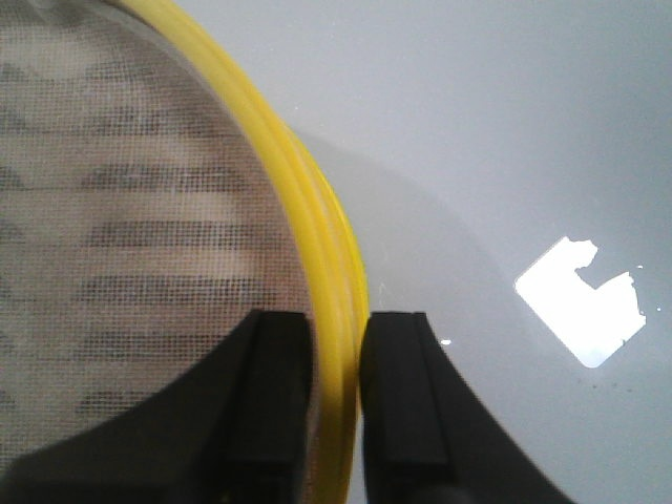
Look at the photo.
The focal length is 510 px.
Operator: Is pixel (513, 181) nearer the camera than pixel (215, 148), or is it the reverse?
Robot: Pixel (215, 148).
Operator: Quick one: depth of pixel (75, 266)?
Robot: About 0.150 m.
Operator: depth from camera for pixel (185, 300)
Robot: About 0.145 m.
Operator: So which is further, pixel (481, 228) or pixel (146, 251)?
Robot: Pixel (481, 228).
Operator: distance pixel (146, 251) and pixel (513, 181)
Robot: About 0.162 m.
